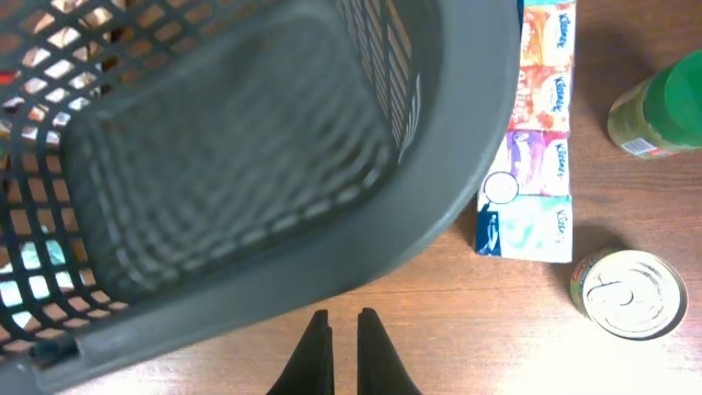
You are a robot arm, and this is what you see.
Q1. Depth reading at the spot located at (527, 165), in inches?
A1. 11.5 inches.

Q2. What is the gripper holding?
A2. The gripper doesn't appear to be holding anything.

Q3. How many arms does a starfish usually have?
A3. Five

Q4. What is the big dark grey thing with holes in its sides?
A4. It's a plastic basket.

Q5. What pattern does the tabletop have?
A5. Wood grain

